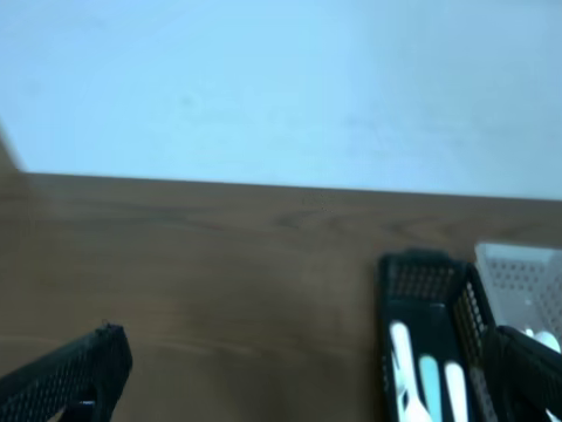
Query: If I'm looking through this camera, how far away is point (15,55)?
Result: 600 mm.
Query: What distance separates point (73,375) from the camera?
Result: 76 mm.
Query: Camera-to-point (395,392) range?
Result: 391 mm.
